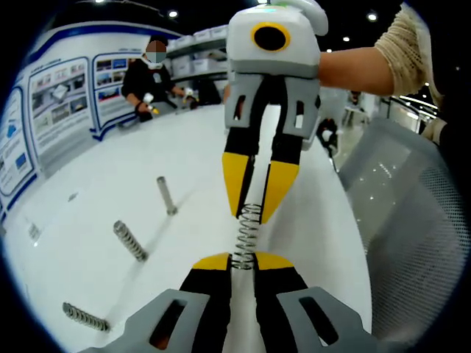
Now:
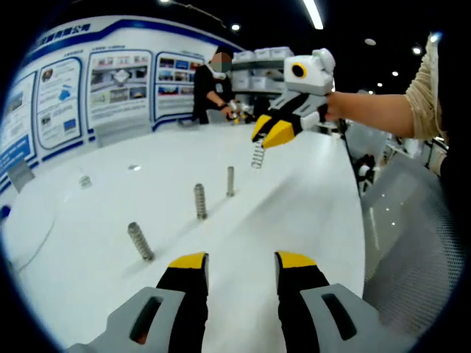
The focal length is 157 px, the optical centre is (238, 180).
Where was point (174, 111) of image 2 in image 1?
[118, 114]
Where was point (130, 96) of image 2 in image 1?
[72, 111]
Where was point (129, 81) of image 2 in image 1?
[69, 95]
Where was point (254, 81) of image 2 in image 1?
[195, 65]
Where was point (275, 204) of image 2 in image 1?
hidden
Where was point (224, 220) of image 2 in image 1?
[170, 256]
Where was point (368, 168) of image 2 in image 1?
[330, 132]
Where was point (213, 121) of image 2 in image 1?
[157, 115]
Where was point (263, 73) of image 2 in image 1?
[204, 55]
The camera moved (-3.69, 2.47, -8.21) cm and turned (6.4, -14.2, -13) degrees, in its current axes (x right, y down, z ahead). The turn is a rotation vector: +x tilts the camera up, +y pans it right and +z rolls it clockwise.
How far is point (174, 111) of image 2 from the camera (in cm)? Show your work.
Match in image 1: (118, 114)
Lens distortion: too large to triangulate
Depth ~ 214.6 cm
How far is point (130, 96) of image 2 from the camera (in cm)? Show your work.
Match in image 1: (72, 111)
Lens distortion: too large to triangulate
Depth ~ 147.3 cm
